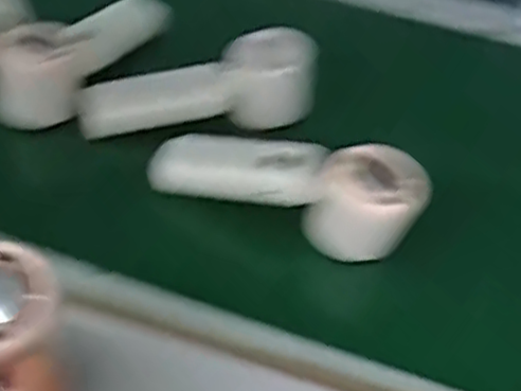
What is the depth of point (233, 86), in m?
0.523
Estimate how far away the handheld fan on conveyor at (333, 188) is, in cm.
48.4
